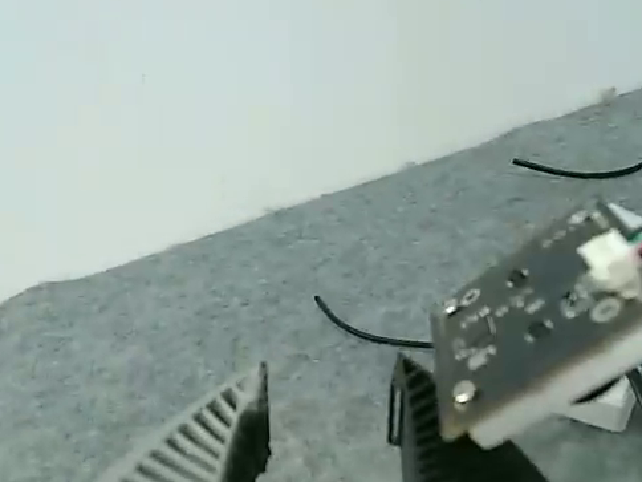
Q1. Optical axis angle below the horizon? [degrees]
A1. 31

